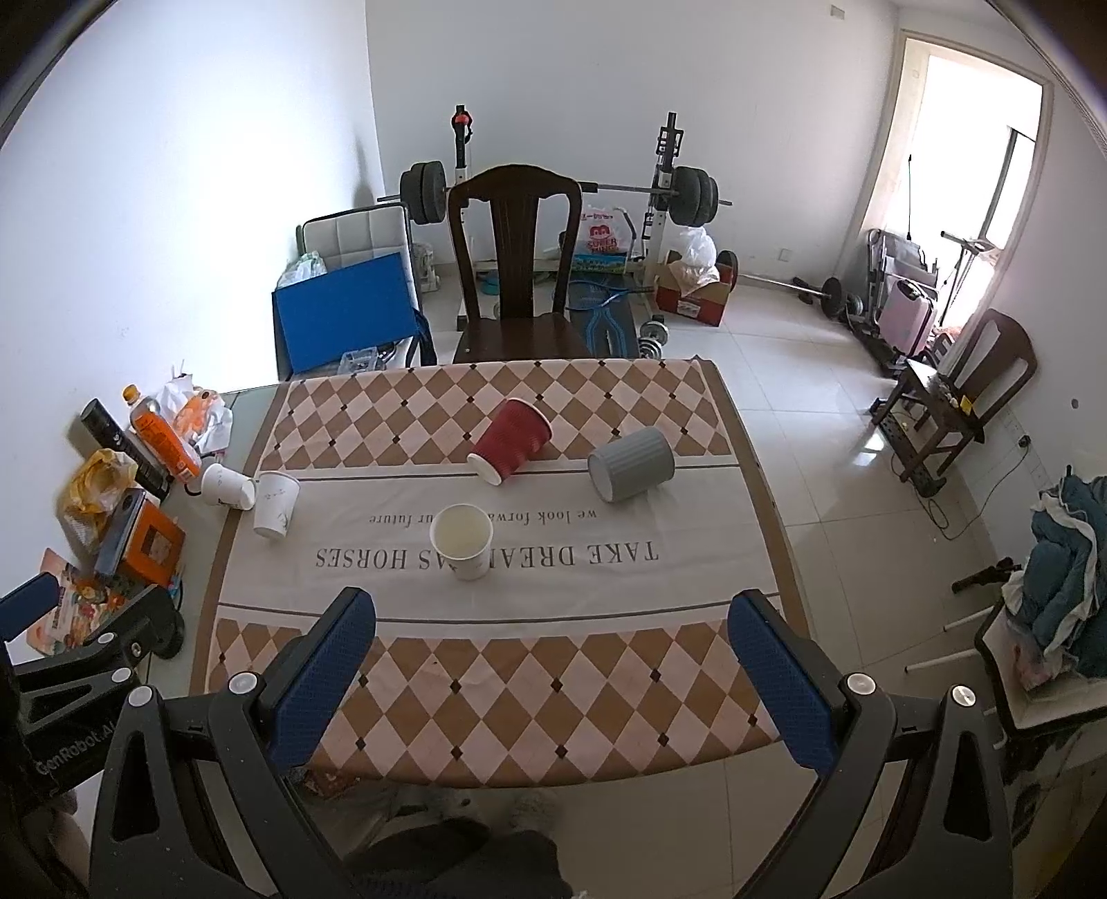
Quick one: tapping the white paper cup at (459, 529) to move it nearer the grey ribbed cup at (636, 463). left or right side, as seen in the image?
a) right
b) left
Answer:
b)
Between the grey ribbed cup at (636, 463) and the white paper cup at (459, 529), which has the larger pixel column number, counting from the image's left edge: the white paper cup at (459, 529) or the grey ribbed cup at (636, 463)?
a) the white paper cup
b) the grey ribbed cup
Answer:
b)
